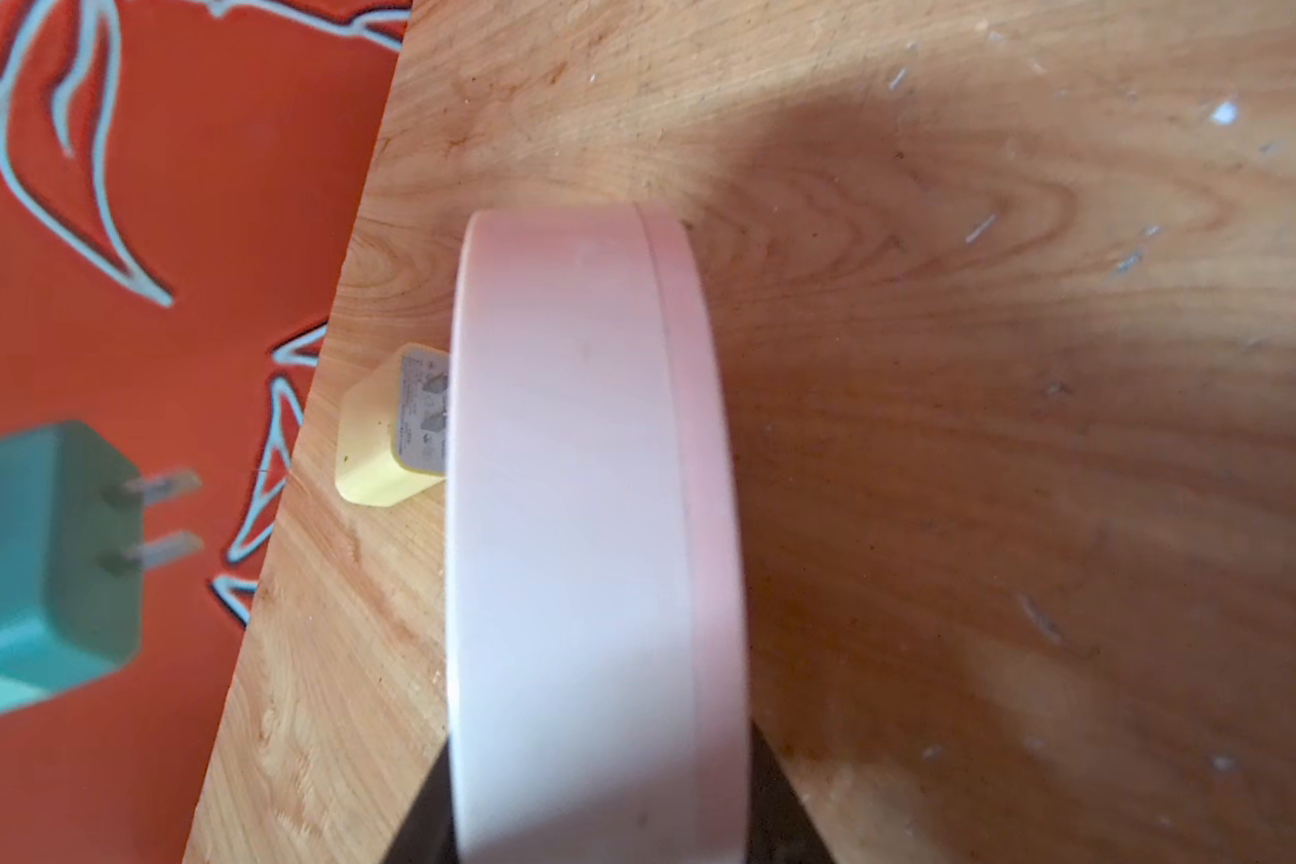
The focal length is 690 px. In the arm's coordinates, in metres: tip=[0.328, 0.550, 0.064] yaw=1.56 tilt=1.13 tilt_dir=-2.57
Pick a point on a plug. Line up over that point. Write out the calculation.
Plug: at (12, 624)
Going straight down, the gripper lands at: (801, 741)
Offset right in the picture ≈ -0.062 m
Offset up in the picture ≈ 0.015 m
Picture right, in the arm's axes = (cos(yaw), sin(yaw)) = (cos(1.56), sin(1.56)) = (0.011, 1.000)
Picture up, in the arm's axes = (-sin(yaw), cos(yaw)) = (-1.000, 0.011)
Move = offset right * picture right + offset up * picture up = -0.062 * (0.011, 1.000) + 0.015 * (-1.000, 0.011) = (-0.016, -0.062) m
New position = tip + move = (0.328, 0.550) + (-0.016, -0.062) = (0.312, 0.488) m
Distance to move = sqrt((-0.016)^2 + (-0.062)^2) = 0.064 m
Lined up already (within 0.02 m)? 0.064 >= 0.02, so no
